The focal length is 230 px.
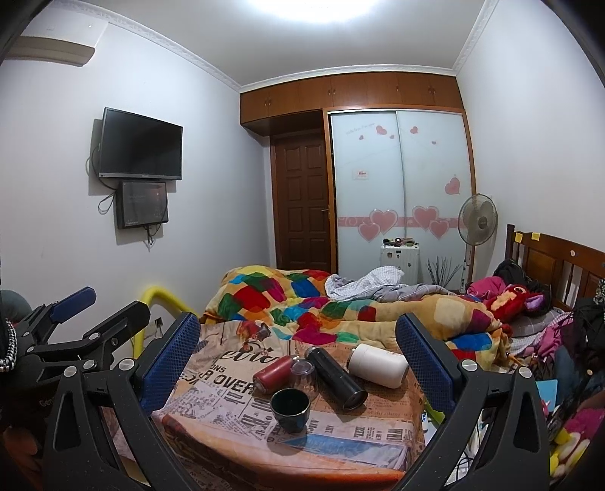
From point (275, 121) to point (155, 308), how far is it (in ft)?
7.670

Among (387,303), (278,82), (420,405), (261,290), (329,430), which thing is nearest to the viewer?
(329,430)

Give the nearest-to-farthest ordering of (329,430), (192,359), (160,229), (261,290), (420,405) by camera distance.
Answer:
(329,430) → (420,405) → (192,359) → (261,290) → (160,229)

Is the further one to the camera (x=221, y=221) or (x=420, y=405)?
(x=221, y=221)

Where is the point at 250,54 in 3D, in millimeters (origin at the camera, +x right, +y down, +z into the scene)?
(-431, -1864, 1619)

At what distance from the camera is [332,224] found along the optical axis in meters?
2.358

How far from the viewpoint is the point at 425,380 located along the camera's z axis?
0.084 metres

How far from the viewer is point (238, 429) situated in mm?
370

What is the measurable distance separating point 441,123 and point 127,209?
278.6cm

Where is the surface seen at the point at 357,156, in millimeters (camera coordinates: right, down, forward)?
(631, -943, 2176)

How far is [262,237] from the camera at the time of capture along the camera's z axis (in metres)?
3.114

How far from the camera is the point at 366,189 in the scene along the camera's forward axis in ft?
7.271

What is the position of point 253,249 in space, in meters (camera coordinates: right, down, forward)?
(-0.519, -0.006, 2.907)

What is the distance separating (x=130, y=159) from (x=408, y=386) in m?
1.701

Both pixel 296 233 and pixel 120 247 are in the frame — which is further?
pixel 296 233

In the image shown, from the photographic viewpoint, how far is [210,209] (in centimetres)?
206.7

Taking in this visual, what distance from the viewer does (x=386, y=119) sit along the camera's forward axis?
1.986m

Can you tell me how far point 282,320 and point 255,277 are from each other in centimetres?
30.0

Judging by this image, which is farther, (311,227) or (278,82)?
(311,227)

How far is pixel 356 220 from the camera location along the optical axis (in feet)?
7.573

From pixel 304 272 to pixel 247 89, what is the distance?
91.75 inches

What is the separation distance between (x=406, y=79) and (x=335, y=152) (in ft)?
3.878

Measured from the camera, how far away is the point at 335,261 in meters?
2.435
